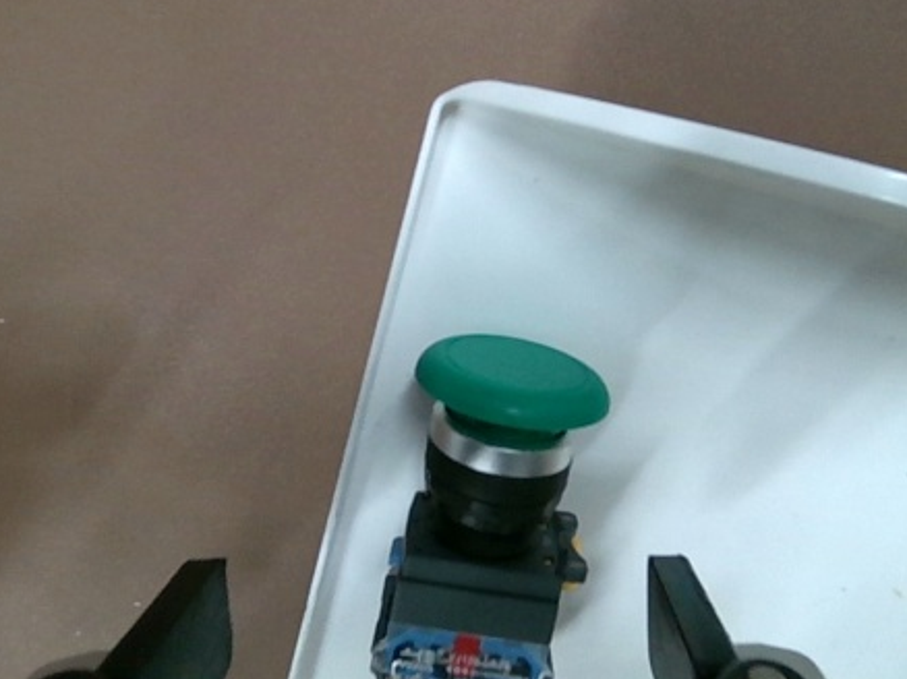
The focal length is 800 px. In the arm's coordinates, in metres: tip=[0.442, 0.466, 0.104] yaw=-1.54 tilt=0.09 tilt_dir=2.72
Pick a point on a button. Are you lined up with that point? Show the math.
Button: pixel (489, 512)
Spot straight below the gripper: (436, 578)
Offset right in the image: about 0.011 m
Offset up in the image: about 0.019 m
Image right, in the arm's axes = (cos(yaw), sin(yaw)) = (cos(-1.54), sin(-1.54)) = (0.031, -1.000)
Image up, in the arm's axes = (-sin(yaw), cos(yaw)) = (1.000, 0.031)
Move = offset right * image right + offset up * image up = 0.011 * (0.031, -1.000) + 0.019 * (1.000, 0.031) = (0.019, -0.010) m
Goal = tip + move = (0.442, 0.466) + (0.019, -0.010) = (0.461, 0.456) m
Length of the move = sqrt(0.019^2 + (-0.010)^2) = 0.021 m
Lined up (within 0.02 m)? 0.021 >= 0.02, so no
